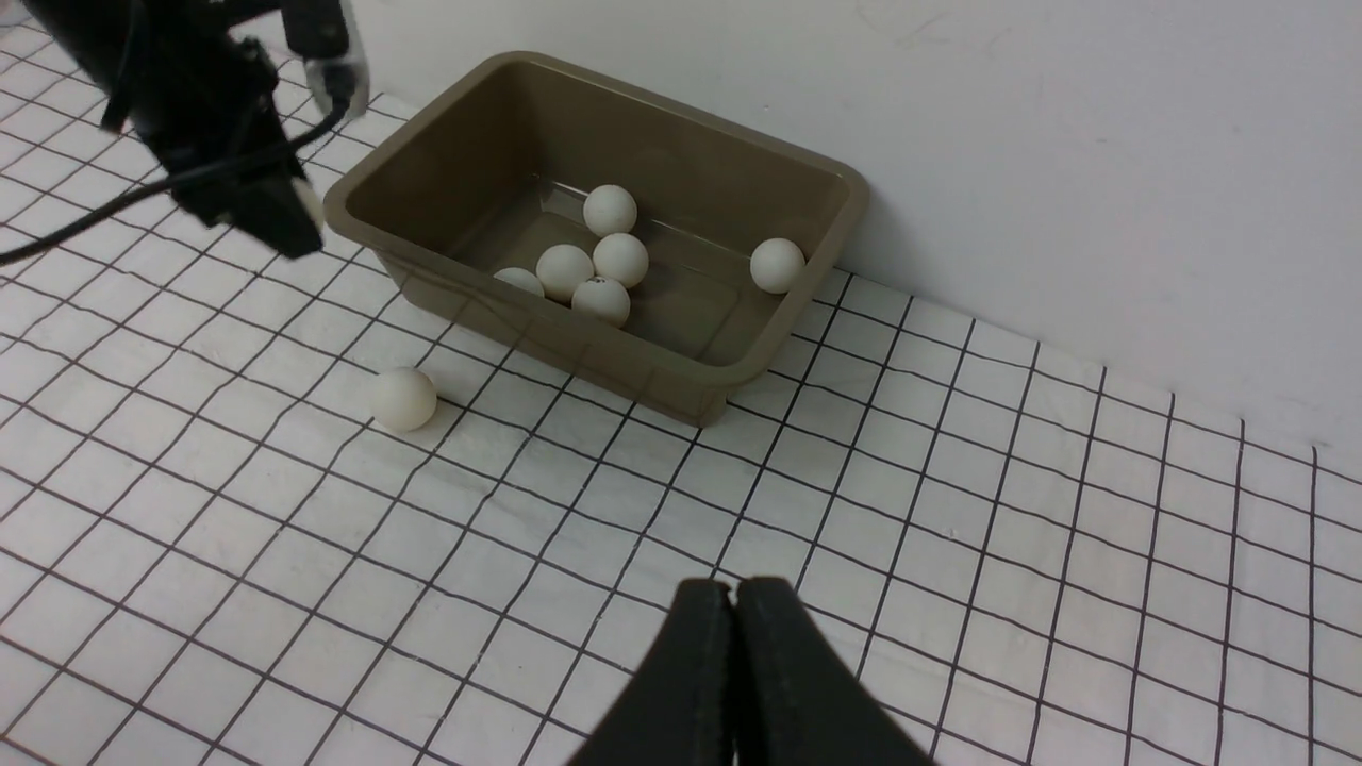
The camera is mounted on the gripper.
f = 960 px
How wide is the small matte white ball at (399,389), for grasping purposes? 3.9 centimeters
